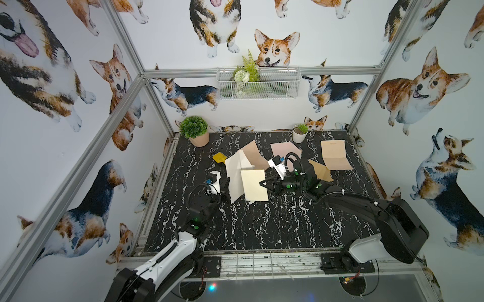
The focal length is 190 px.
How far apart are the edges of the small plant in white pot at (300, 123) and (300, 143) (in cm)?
13.4
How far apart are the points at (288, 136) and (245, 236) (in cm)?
67.1
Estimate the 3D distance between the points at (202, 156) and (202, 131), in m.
0.158
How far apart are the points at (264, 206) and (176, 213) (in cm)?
42.2
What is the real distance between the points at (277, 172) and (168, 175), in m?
0.650
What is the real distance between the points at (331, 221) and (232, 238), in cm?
45.8
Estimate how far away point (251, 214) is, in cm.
89.8
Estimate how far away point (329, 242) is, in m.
0.814
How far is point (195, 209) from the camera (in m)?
0.606
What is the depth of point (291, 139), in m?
1.203
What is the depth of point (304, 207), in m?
0.912
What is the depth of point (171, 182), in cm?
101.1
